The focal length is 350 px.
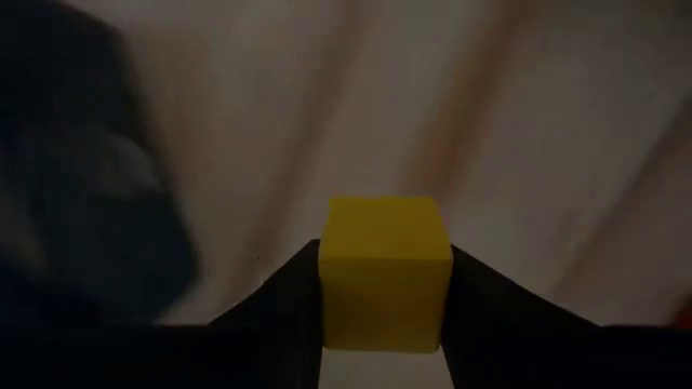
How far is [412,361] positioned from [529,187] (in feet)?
0.380

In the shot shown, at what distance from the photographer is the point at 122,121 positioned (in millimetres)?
199

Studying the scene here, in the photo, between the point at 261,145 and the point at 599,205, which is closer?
the point at 599,205

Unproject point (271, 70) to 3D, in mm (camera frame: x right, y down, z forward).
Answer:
(-42, -69, 190)

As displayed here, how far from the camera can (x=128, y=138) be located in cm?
19.6

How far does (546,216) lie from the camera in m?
0.169

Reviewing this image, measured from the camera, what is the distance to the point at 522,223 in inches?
6.78

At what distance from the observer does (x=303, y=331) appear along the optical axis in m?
0.066

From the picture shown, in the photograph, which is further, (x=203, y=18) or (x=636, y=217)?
(x=203, y=18)

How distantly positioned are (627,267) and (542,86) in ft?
0.311

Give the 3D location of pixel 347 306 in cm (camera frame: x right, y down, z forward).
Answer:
(0.0, 2.6, 8.2)

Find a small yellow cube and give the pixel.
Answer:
[386,270]

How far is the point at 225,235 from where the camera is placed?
216 mm

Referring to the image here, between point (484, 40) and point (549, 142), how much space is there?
0.056 meters

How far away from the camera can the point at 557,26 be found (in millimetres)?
154

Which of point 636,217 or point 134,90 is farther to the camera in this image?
point 134,90

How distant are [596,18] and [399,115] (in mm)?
93

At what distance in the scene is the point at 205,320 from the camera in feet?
0.758
